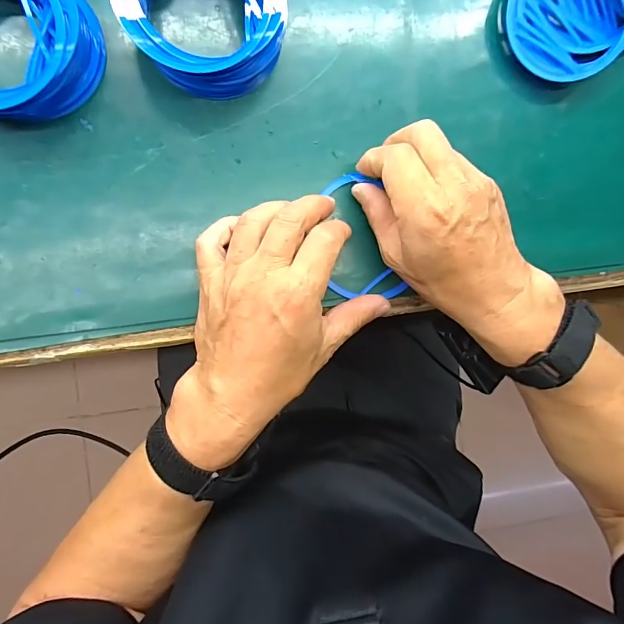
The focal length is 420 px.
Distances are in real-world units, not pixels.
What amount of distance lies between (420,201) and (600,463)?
218 mm

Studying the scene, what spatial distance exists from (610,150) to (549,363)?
200mm

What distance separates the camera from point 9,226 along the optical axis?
0.259 meters

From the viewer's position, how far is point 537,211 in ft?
1.096

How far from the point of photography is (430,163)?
248 mm

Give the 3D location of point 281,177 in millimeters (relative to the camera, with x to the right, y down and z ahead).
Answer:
(-23, -98, 295)

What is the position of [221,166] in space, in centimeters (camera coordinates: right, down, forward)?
(-6.4, -10.3, 28.4)

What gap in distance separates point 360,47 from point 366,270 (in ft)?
0.532

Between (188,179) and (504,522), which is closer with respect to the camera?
(188,179)

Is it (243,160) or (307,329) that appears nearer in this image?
(307,329)

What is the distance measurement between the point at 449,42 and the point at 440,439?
41.6 cm

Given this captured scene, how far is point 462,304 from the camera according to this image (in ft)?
0.892

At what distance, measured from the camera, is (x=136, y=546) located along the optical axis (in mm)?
269

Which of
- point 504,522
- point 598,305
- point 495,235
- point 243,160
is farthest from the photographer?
point 504,522

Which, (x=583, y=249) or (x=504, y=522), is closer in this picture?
(x=583, y=249)

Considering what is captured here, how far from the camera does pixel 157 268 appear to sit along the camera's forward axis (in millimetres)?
281

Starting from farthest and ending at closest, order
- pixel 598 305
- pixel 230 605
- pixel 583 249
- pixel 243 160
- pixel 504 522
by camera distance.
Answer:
pixel 504 522 → pixel 598 305 → pixel 583 249 → pixel 243 160 → pixel 230 605

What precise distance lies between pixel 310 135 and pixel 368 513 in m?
0.296

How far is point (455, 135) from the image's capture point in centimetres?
31.9

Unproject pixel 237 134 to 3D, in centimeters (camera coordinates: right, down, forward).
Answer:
(-5.3, -12.6, 28.5)

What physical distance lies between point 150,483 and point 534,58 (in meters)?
0.406

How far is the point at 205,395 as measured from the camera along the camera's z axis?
25.8 centimetres

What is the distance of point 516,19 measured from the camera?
310mm
